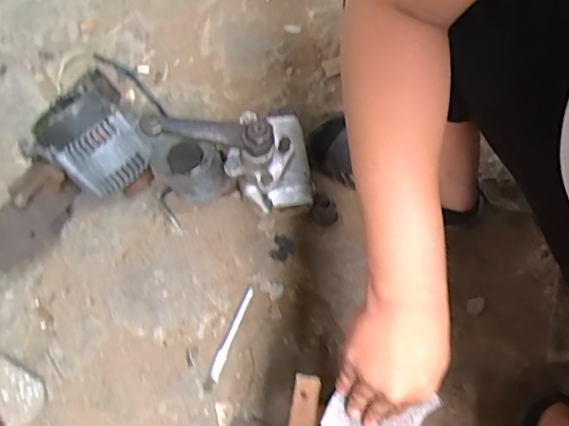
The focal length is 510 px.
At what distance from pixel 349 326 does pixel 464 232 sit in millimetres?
215

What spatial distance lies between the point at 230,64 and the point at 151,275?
1.248 feet

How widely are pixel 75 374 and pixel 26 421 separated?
3.26 inches

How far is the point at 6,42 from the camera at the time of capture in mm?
899

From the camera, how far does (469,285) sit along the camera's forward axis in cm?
72.0

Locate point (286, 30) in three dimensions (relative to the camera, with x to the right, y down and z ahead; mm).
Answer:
(4, -318, 886)

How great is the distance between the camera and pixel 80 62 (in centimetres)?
70.9

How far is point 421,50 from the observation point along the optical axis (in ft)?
1.287

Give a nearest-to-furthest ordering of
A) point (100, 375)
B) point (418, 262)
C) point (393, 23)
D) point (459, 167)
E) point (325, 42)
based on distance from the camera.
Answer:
point (393, 23)
point (418, 262)
point (459, 167)
point (100, 375)
point (325, 42)

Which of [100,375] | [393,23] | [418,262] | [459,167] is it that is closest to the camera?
[393,23]

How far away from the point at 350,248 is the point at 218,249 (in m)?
0.201

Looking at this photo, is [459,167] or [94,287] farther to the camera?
[94,287]

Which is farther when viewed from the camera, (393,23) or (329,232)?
(329,232)

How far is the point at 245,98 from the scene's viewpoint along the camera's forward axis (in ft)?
2.846

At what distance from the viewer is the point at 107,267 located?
0.788 meters

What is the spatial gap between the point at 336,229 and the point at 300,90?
0.251m

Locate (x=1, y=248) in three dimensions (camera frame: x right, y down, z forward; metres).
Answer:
(-0.387, 0.049, 0.713)

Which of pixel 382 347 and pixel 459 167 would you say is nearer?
pixel 382 347

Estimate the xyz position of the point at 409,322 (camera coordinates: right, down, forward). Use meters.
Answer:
(0.106, 0.092, 0.425)

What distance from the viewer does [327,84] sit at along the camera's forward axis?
2.788 feet

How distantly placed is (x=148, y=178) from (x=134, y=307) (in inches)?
7.63

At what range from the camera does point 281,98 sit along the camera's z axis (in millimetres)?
845

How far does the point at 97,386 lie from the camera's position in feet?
2.453
